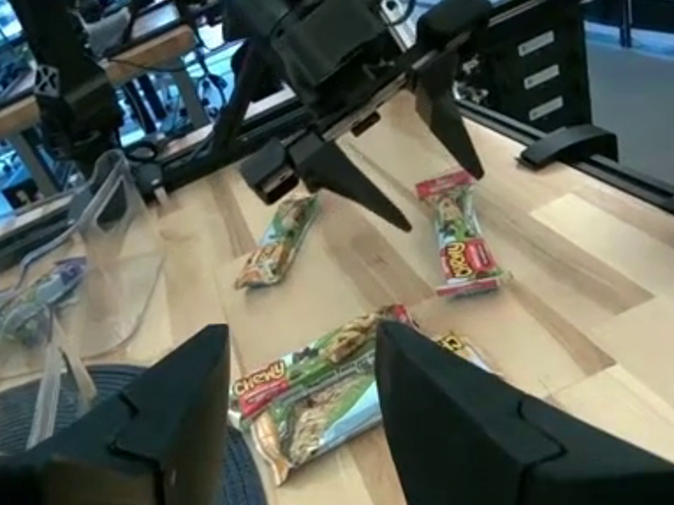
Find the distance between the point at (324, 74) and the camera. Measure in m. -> 0.345 m from the camera.
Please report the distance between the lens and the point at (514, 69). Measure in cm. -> I'd say 71.4 cm.
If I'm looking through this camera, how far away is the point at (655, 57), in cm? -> About 239.3 cm from the camera.
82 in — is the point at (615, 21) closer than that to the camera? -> no
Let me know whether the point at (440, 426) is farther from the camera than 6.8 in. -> no
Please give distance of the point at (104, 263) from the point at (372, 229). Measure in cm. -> 28.6 cm or so.
